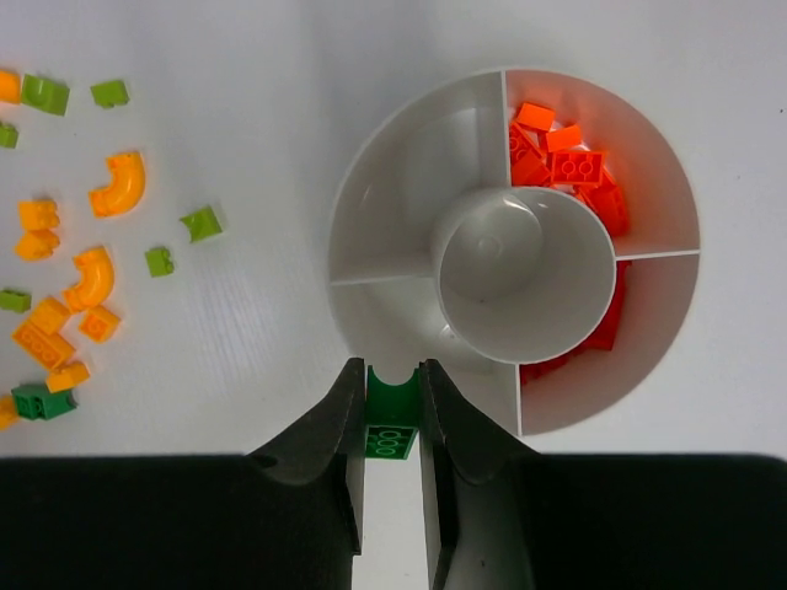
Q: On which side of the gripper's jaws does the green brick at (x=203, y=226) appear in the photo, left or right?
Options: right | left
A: left
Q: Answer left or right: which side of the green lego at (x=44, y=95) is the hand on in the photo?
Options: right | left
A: right
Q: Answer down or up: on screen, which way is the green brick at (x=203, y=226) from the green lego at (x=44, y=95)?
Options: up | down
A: down
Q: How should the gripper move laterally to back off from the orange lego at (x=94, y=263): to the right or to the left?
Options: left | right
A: right
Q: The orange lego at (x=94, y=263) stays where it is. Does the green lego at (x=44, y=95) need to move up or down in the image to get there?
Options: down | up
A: down
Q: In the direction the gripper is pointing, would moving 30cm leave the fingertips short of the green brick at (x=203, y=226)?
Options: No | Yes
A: No
